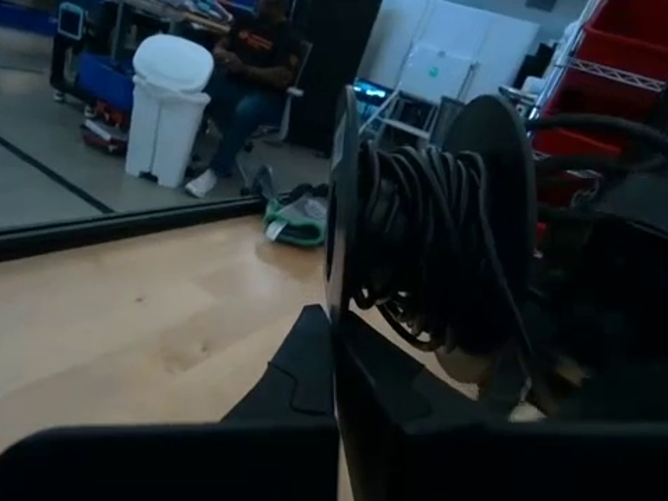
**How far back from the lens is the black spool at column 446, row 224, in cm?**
Around 11.3 centimetres.

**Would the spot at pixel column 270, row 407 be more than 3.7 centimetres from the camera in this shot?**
Yes.

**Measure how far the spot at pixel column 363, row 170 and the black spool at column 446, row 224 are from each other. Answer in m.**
The distance is about 0.024 metres.

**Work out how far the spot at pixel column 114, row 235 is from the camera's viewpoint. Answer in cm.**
40.8 centimetres, roughly.

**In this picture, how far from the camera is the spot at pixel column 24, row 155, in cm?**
Looks like 241.6 centimetres.

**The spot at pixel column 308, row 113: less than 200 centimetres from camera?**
No.

